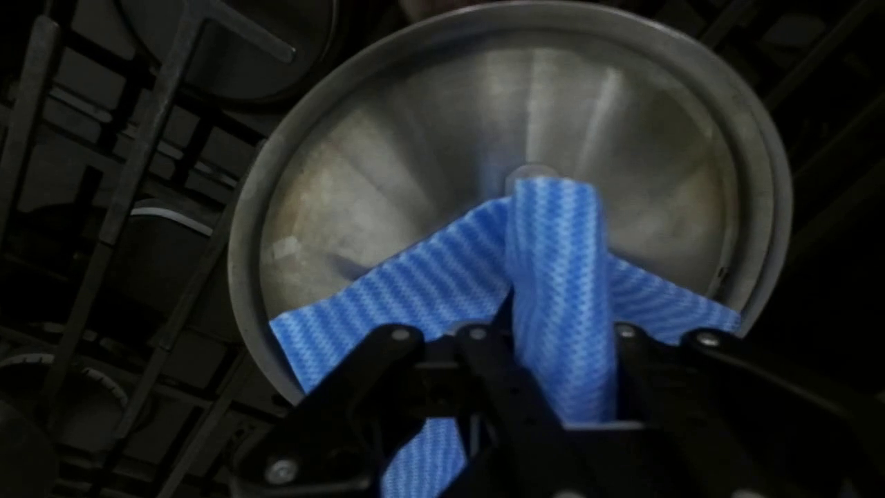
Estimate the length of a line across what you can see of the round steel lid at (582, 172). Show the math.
Real size ≈ 19.4 cm
Edge pixels: (231, 228), (781, 142)
Size in pixels = sqrt((781 - 231)^2 + (228 - 142)^2) = 557 px
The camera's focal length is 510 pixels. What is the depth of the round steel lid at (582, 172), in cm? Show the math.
Depth = focal length * real size / size in pixels = 510 * 19.4 / 557 = 17.8 cm
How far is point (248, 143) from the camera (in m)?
0.30
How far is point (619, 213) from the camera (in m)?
0.19
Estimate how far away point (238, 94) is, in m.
0.28
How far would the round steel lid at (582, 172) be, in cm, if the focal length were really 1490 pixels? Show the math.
Depth = focal length * real size / size in pixels = 1490 * 19.4 / 557 = 51.9 cm
